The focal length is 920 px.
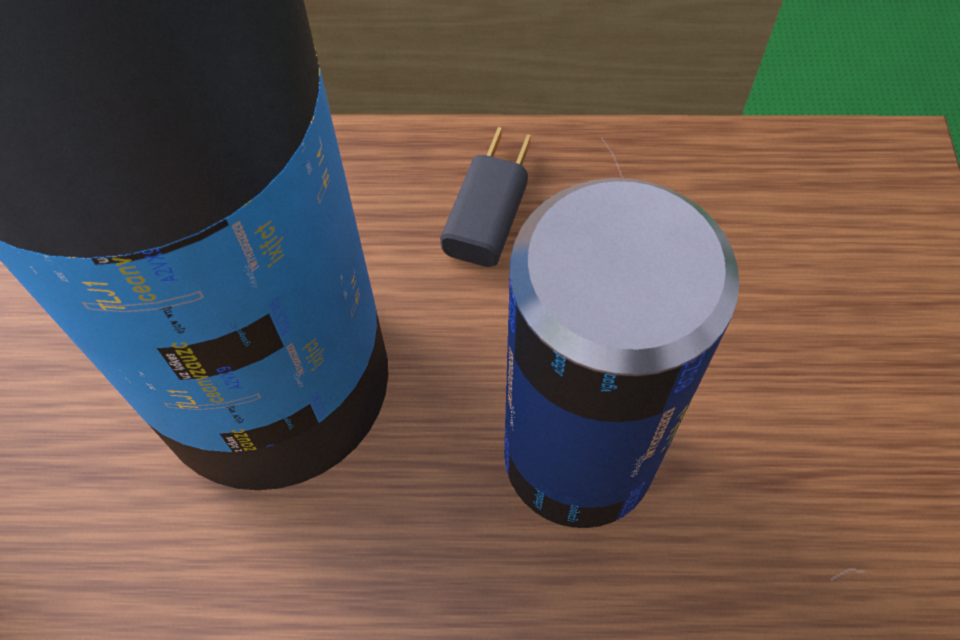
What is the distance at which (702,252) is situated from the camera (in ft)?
0.69

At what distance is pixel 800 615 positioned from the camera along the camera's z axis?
301 mm

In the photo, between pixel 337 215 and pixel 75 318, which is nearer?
pixel 75 318

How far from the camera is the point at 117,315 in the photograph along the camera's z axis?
0.685 ft

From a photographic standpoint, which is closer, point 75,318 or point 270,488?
point 75,318

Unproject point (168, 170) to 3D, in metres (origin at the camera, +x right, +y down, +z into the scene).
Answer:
(-0.058, -0.028, 0.171)

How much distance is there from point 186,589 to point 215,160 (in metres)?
0.18

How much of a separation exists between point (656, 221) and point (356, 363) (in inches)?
4.60

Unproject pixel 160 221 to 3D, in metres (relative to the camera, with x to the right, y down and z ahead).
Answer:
(-0.063, -0.020, 0.182)

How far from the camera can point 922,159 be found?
38.8cm

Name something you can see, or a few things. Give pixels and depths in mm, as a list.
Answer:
- plug (485,207): 359 mm

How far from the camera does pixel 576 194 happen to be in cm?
21.8

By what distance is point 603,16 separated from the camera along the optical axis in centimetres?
68.0

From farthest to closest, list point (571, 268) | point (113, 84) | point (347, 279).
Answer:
point (347, 279)
point (571, 268)
point (113, 84)

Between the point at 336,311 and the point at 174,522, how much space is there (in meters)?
0.12

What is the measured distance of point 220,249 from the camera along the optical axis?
198 mm

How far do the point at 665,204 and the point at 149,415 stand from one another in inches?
6.45

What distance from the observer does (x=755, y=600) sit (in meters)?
0.30
